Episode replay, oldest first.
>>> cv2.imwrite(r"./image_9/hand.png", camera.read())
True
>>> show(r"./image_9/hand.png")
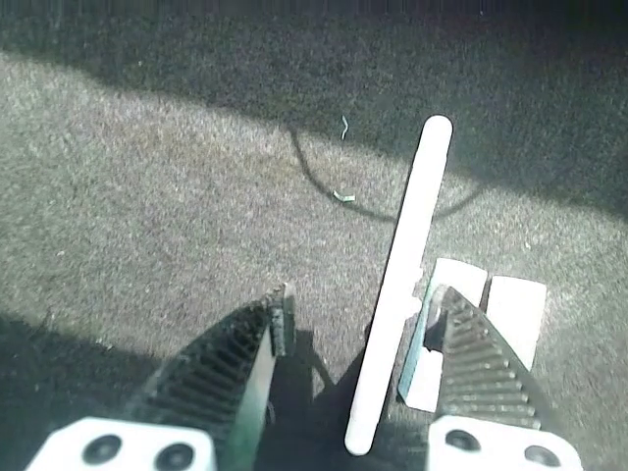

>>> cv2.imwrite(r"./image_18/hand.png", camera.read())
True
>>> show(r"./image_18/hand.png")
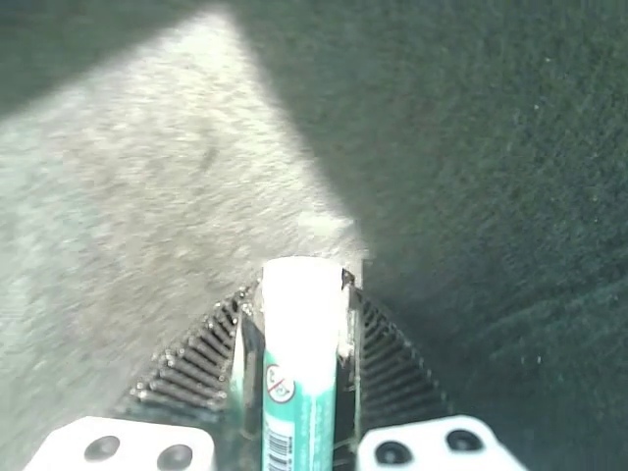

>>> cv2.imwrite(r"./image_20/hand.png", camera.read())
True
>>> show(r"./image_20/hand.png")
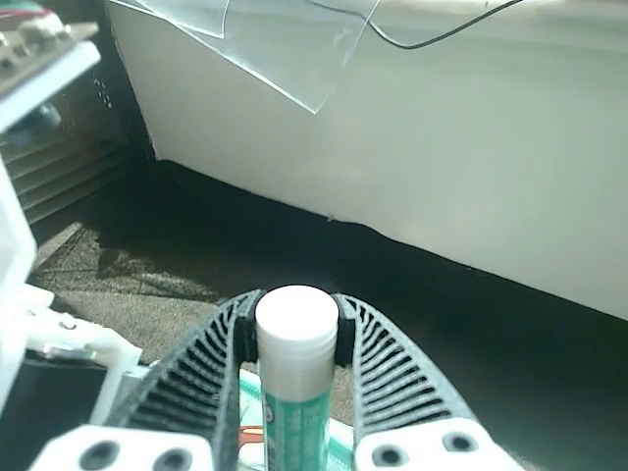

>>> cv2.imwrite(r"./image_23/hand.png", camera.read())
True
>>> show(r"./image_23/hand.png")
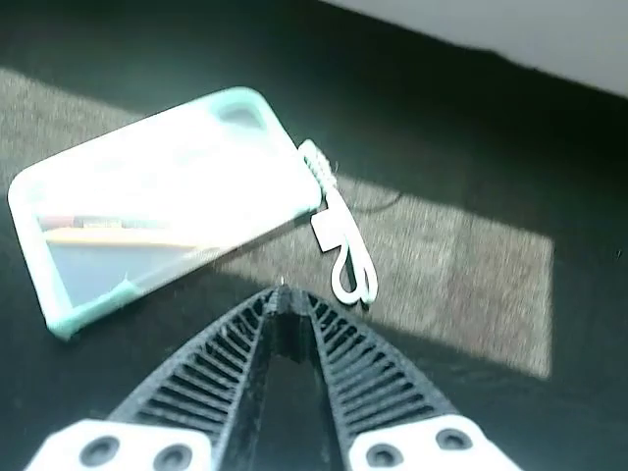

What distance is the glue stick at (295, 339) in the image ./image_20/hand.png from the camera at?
11.1 centimeters
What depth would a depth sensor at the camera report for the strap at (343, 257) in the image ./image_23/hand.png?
36.6 centimeters
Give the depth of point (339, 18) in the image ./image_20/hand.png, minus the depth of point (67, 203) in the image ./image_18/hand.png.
21.7 centimeters
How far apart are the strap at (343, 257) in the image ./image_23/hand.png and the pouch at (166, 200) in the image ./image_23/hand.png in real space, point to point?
15.4 centimeters
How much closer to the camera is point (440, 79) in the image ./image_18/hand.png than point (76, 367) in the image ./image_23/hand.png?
18.7 centimeters
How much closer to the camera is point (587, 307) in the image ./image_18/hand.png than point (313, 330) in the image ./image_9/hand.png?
4.6 centimeters
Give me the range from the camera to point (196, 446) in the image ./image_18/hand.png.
7.3 centimeters
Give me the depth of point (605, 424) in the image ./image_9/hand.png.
19.6 centimeters
